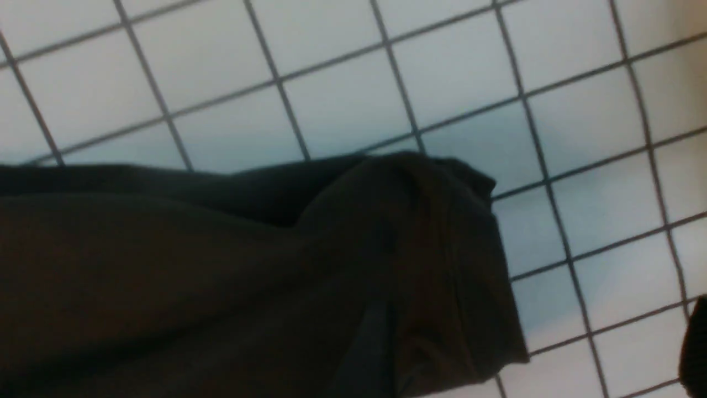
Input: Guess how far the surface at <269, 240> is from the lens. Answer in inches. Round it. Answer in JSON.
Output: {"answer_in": 8}
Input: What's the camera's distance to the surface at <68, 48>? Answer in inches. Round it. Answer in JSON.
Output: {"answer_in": 7}
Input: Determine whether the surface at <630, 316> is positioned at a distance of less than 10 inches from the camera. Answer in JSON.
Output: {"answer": true}
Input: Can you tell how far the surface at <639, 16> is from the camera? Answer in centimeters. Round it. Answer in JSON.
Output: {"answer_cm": 19}
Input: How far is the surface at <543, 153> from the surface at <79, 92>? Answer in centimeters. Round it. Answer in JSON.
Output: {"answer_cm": 18}
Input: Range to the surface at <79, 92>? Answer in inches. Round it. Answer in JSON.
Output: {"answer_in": 7}
